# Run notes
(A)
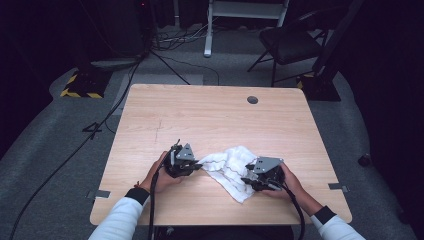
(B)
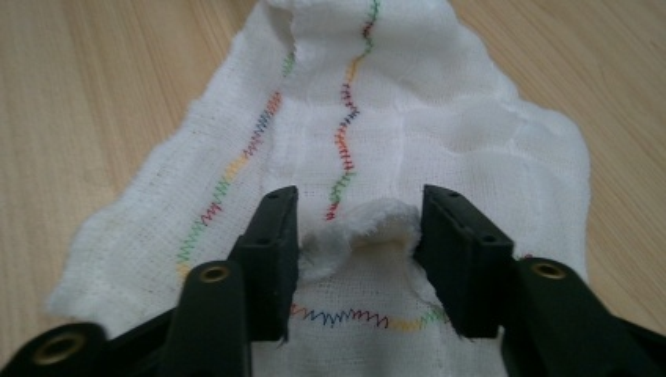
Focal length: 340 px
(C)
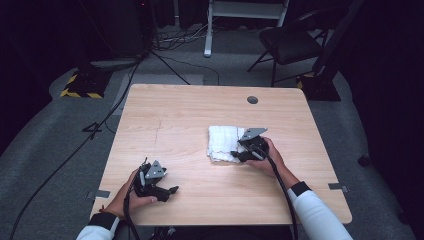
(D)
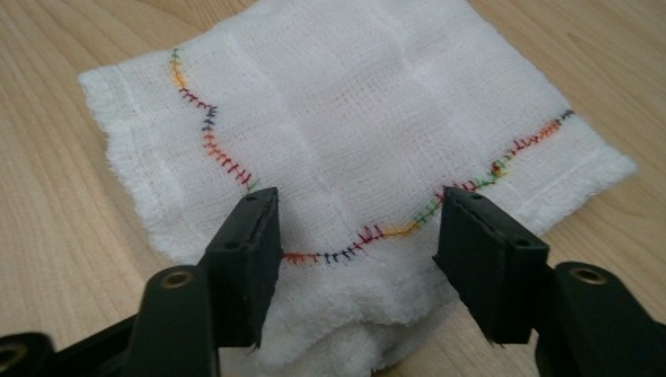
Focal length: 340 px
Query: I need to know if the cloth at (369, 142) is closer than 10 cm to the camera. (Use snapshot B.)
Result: No.
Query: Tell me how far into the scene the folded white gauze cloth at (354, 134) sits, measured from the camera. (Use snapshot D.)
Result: Approximately 10.6 cm.
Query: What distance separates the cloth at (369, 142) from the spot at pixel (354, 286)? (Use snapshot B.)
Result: Approximately 6.3 cm.
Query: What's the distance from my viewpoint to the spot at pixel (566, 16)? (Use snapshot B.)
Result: Approximately 22.9 cm.
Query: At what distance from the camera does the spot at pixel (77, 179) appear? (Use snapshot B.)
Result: Approximately 12.4 cm.
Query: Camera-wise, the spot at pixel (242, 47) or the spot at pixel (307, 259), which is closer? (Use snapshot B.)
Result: The spot at pixel (307, 259).
